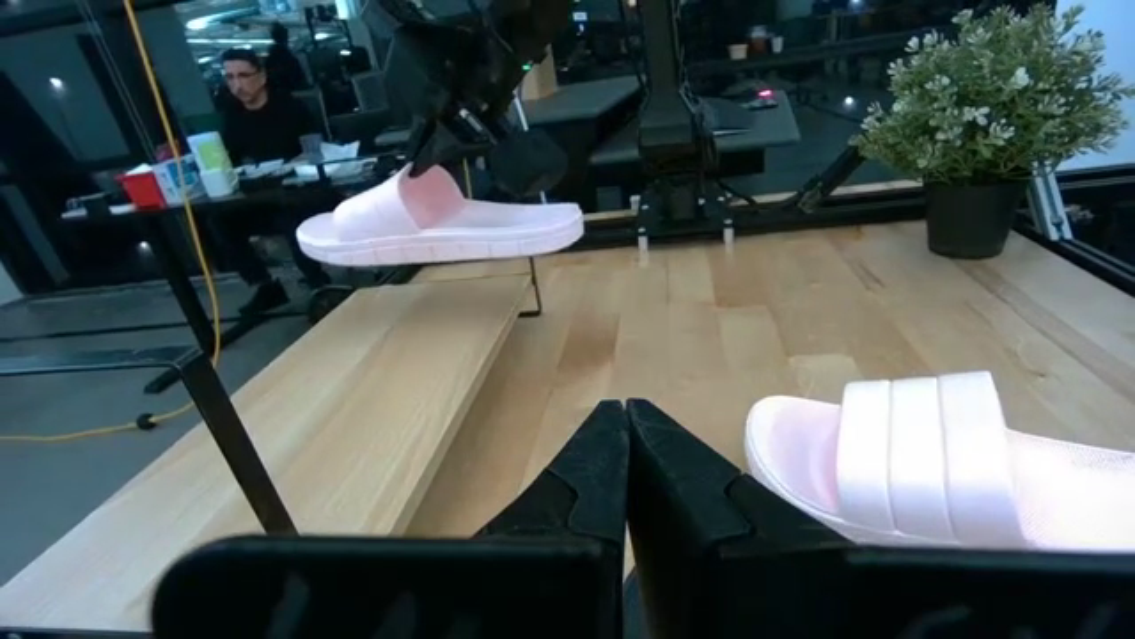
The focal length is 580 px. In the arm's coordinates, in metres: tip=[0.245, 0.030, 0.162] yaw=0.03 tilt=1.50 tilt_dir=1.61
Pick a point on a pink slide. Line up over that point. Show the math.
Pink slide: at (408, 222)
Going straight down, the gripper lands: below the picture
Error right in the picture ≈ -0.155 m
Error up in the picture ≈ 0.375 m
Picture right, in the arm's axes = (cos(yaw), sin(yaw)) = (cos(0.03), sin(0.03)) = (1.000, 0.030)
Picture up, in the arm's axes = (-sin(yaw), cos(yaw)) = (-0.030, 1.000)
Move = error right * picture right + error up * picture up = -0.155 * (1.000, 0.030) + 0.375 * (-0.030, 1.000) = (-0.166, 0.370) m
New position = tip + move = (0.245, 0.030) + (-0.166, 0.370) = (0.079, 0.400) m
Distance to move = sqrt((-0.166)^2 + 0.370^2) = 0.406 m
Lined up before the move (within 0.02 m)? 0.406 >= 0.02, so no
